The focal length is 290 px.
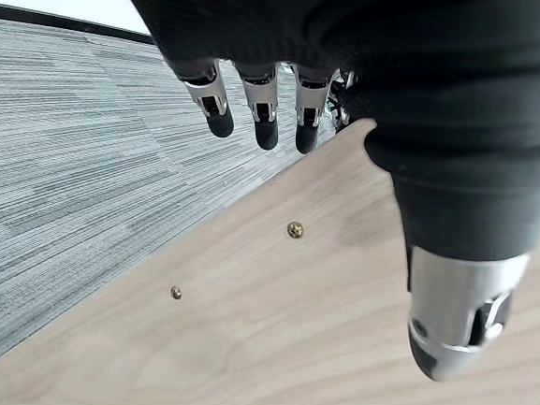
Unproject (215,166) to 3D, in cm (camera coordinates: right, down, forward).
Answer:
(-24.7, -16.7, 136.9)

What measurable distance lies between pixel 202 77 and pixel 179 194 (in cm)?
102.9

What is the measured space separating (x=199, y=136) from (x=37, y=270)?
2.866ft

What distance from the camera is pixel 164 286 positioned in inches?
7.73

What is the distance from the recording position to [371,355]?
0.424 feet

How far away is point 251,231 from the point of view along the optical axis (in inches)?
6.19

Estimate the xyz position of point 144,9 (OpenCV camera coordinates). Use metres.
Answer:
(-0.030, -0.047, 0.075)

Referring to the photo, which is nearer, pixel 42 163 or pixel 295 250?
pixel 295 250

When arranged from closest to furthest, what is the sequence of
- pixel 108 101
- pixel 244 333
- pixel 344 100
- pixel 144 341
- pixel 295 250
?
pixel 344 100, pixel 295 250, pixel 244 333, pixel 144 341, pixel 108 101

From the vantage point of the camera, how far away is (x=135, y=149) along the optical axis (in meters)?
1.054

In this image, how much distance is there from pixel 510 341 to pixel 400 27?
0.381ft

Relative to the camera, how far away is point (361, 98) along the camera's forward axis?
0.061 metres

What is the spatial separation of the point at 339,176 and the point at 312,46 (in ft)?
0.230

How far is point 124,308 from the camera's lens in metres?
0.221

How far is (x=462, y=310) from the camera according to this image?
0.065 metres

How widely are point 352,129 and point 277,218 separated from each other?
2.17 inches

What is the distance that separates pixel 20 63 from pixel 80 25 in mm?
330

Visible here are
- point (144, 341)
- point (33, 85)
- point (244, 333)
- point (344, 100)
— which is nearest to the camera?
point (344, 100)

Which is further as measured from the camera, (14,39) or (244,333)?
(14,39)

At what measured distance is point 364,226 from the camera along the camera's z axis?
4.86 inches

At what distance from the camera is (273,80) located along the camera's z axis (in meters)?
0.149

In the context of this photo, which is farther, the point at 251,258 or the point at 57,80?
the point at 57,80

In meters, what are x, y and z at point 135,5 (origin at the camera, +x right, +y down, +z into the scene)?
(-0.033, -0.048, 0.076)
